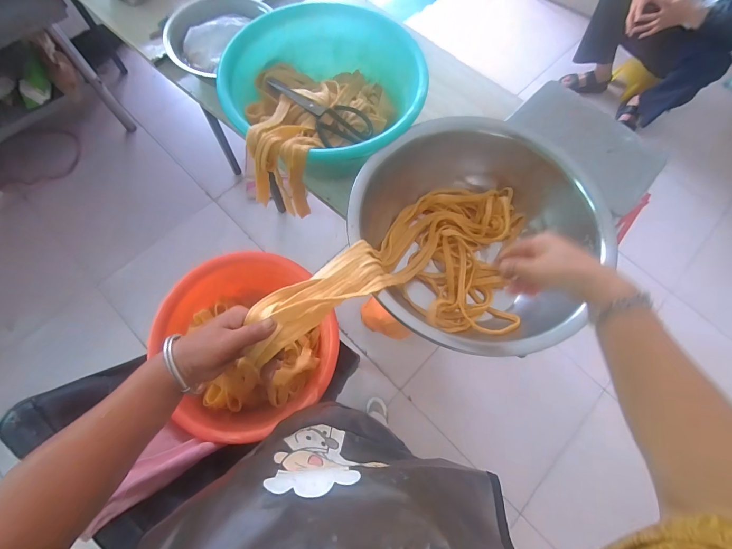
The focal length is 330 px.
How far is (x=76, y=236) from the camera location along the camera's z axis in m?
1.547

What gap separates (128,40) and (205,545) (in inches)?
46.86

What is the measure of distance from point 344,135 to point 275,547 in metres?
0.673

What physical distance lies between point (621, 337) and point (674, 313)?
1.760 metres

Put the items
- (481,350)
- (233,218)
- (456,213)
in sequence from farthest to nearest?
(233,218), (456,213), (481,350)

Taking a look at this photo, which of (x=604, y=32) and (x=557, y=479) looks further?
(x=604, y=32)

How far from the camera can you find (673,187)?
1.803 m

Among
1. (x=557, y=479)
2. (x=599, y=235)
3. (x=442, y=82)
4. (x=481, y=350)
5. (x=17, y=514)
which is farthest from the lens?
(x=557, y=479)

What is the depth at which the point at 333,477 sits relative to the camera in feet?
0.921

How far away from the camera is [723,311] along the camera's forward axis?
167.4 cm

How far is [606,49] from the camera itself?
5.378 feet

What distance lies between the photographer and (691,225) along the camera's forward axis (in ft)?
5.792

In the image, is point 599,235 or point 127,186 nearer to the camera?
point 599,235

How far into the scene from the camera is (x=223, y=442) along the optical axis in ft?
2.293

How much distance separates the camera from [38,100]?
1.221 metres

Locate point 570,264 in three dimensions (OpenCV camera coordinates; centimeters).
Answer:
(22.6, -1.1, 36.7)

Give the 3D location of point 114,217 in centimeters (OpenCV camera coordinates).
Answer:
(-119.6, -27.2, 157.9)

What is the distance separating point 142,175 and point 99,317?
690 mm

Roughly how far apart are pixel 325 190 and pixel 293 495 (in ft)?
2.045

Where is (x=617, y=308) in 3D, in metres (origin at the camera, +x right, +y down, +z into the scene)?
(0.248, 0.034, 0.328)

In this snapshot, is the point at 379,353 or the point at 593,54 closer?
the point at 379,353

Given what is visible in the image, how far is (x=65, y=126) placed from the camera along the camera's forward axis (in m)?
1.406

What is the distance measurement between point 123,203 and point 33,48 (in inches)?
24.52
